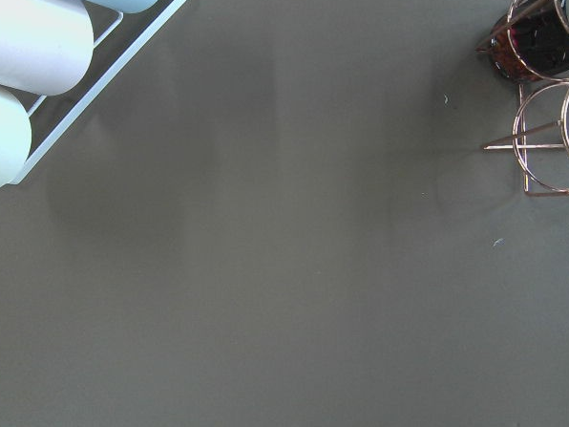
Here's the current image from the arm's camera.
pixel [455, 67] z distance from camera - 40 cm.
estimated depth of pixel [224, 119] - 40 cm.
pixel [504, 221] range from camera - 41 cm.
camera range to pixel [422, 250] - 40 cm.
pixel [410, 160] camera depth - 40 cm.
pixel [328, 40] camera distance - 40 cm.
